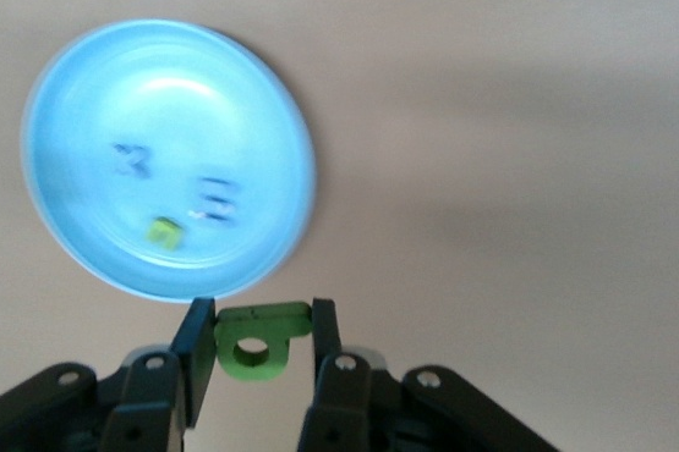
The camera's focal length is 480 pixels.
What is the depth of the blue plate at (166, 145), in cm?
33.6
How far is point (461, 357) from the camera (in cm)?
36.1
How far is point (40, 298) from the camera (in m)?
0.396
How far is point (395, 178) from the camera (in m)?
0.329
